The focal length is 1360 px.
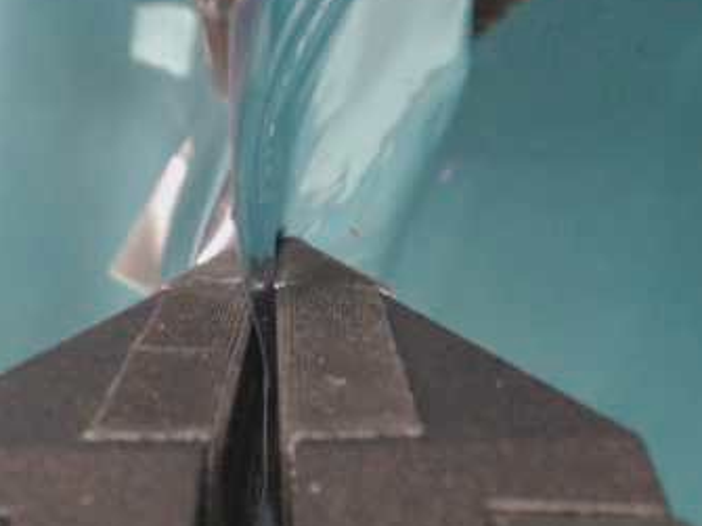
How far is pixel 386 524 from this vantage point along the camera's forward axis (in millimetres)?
77

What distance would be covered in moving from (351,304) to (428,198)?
17.9cm

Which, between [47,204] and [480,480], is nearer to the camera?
[480,480]

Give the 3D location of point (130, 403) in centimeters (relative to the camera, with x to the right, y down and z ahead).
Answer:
(-1.5, 1.0, 9.3)

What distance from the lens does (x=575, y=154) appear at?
0.968 feet

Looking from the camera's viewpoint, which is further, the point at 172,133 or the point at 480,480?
the point at 172,133

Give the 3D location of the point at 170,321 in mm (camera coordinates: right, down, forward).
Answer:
(-15, 5, 113)

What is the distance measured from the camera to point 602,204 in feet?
0.984

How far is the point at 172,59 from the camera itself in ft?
0.918

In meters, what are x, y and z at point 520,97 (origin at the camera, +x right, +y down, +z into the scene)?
(0.036, -0.035, 0.289)

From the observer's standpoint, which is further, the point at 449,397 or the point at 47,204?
the point at 47,204

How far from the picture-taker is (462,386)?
0.097 meters

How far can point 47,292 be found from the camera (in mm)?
296

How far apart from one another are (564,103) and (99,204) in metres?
0.101

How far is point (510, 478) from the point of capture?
8.1 cm

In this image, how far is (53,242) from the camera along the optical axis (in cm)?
29.2

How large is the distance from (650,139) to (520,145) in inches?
1.11

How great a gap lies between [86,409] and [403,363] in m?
0.024

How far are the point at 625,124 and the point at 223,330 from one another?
198 millimetres

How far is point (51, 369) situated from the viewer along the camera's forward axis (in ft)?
0.324

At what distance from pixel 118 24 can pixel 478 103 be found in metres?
0.077
